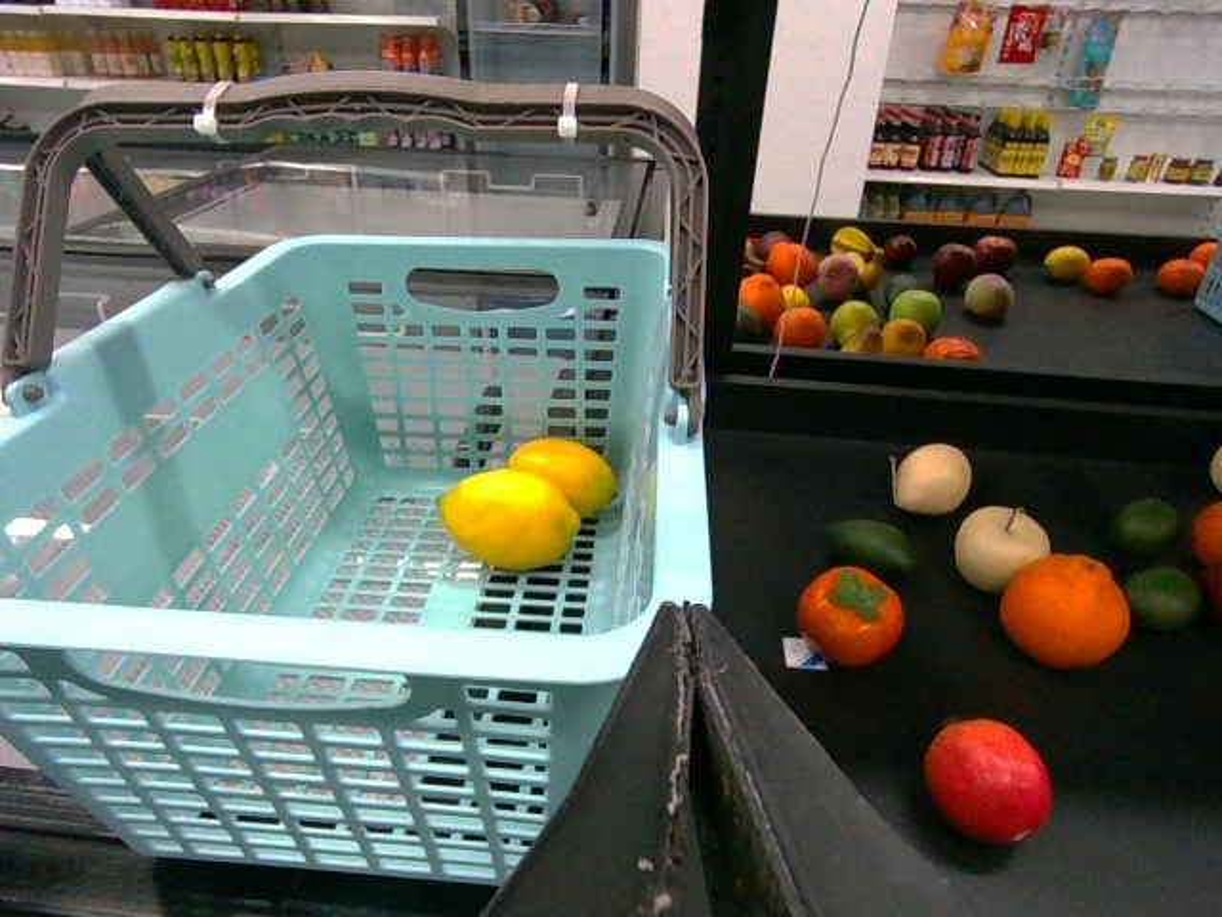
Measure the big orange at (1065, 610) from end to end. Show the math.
True size: about 9.5 cm
Endpoints: (1065, 554), (1065, 667)
Size in pixels = 667 - 554 = 113 px
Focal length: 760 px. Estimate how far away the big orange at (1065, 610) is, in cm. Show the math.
Distance from the camera = focal length * true size / size in pixels = 760 * 9.5 / 113 = 63.9 cm
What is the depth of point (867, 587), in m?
0.641
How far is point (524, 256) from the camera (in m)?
0.506
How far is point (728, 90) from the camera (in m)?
0.802
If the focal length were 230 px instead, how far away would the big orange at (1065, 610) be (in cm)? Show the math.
Distance from the camera = focal length * true size / size in pixels = 230 * 9.5 / 113 = 19.3 cm
